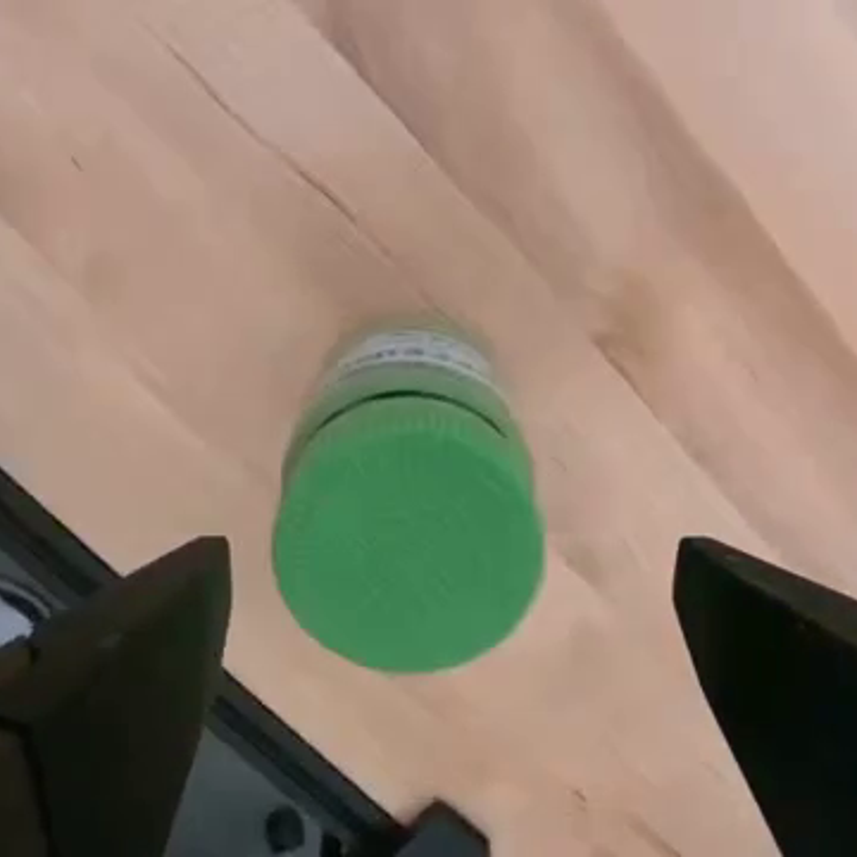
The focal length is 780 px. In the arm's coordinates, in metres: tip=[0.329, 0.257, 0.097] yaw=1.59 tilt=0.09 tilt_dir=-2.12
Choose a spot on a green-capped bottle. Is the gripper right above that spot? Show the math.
Green-capped bottle: at (410, 524)
Where the gripper would land: (459, 530)
Offset right in the image ≈ -0.007 m
Offset up in the image ≈ 0.000 m
Image right, in the arm's axes = (cos(yaw), sin(yaw)) = (cos(1.59), sin(1.59)) = (-0.019, 1.000)
Image up, in the arm's axes = (-sin(yaw), cos(yaw)) = (-1.000, -0.019)
Move = offset right * image right + offset up * image up = -0.007 * (-0.019, 1.000) + 0.000 * (-1.000, -0.019) = (0.000, -0.007) m
Goal = tip + move = (0.329, 0.257) + (0.000, -0.007) = (0.329, 0.250) m
Distance to move = sqrt(0.000^2 + (-0.007)^2) = 0.007 m
Lined up (within 0.02 m)? 0.007 < 0.02, so yes
